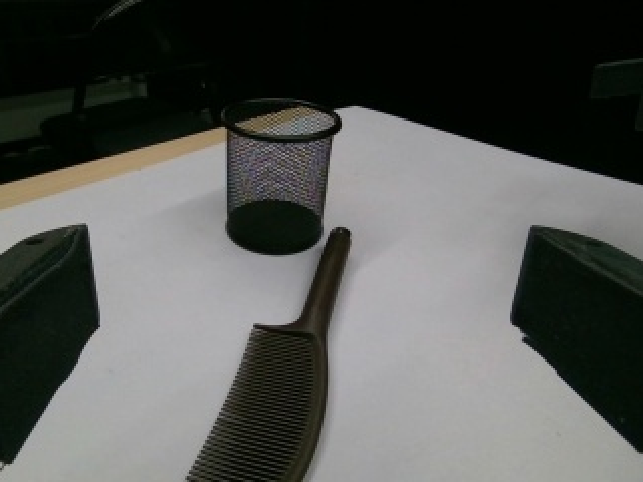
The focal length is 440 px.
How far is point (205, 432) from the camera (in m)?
0.217
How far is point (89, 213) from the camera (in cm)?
38.9
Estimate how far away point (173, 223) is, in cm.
38.2
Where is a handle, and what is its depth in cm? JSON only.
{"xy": [314, 320], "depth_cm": 26.8}
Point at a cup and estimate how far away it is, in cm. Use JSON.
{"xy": [290, 169], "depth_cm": 31.0}
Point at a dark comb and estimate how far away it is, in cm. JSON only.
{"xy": [264, 436], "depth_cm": 20.9}
